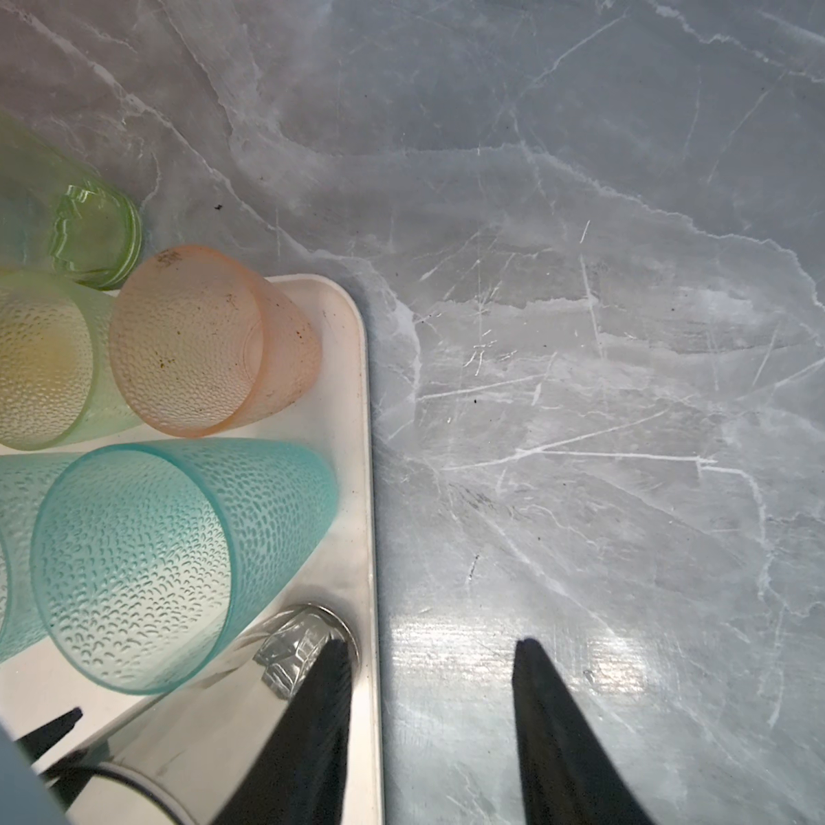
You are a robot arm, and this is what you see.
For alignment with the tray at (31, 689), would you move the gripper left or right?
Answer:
Left
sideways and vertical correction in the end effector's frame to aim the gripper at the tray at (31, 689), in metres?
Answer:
Left 0.261 m / down 0.204 m
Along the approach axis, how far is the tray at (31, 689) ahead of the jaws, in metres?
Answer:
~0.129 m
